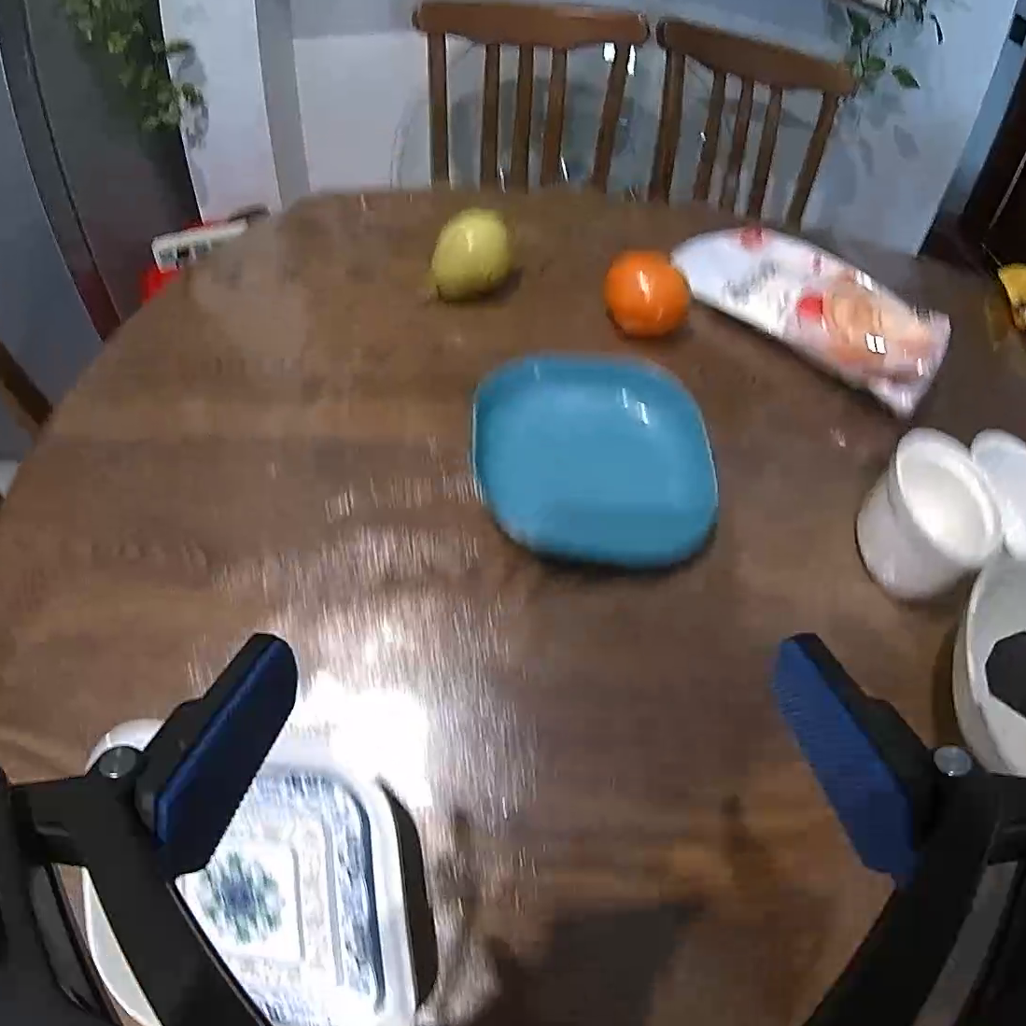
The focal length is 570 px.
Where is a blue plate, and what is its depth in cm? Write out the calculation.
Position in the image: (588, 453)
Opposite edges: (474, 456), (713, 466)
Size in the image = sqrt((713 - 474)^2 + (466 - 456)^2) = 239 px
True size: about 13.0 cm
Depth = focal length * true size / size in the image = 570 * 13.0 / 239 = 31.0 cm
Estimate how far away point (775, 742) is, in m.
0.24
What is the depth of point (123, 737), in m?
0.18
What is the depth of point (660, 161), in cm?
103.3
